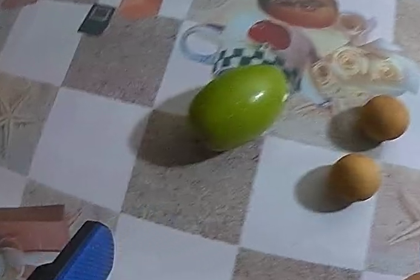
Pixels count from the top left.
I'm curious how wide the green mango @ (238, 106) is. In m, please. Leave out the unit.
0.037
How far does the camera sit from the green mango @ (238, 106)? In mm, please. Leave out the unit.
175
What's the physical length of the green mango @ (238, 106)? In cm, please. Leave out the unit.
5.5
